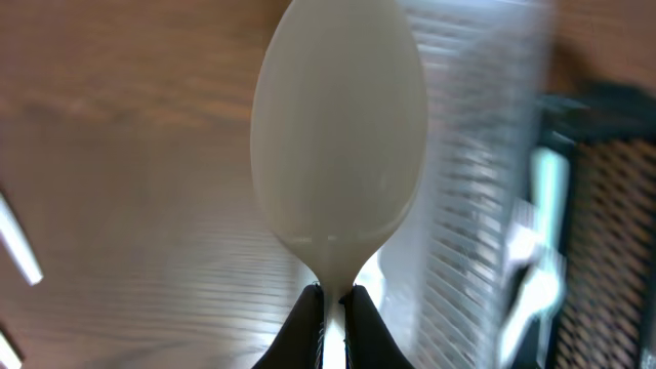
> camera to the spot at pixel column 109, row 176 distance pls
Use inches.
about 10.1in
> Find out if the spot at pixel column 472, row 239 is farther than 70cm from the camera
no
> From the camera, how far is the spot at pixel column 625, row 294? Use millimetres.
about 267mm
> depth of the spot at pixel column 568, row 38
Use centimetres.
about 30.3cm
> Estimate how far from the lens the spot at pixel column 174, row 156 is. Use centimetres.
about 26.3cm
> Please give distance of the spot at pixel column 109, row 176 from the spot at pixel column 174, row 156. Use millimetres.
about 52mm
